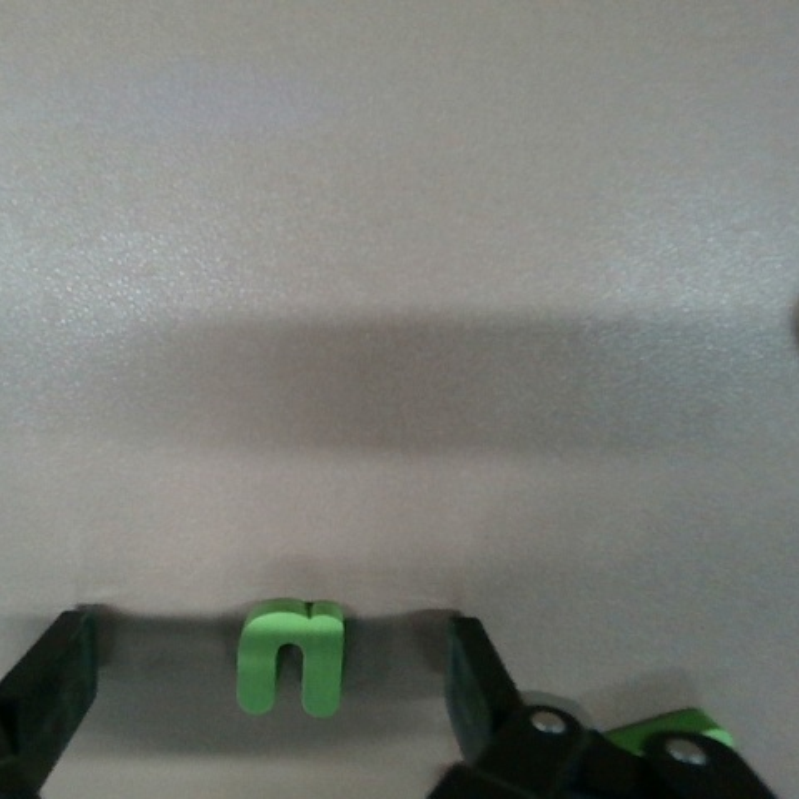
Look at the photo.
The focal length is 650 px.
<question>How much space is there between your fingertips and the small green letter at x=278, y=623? Roughly is fine. Say it as you would aloud.</question>
<answer>one inch</answer>
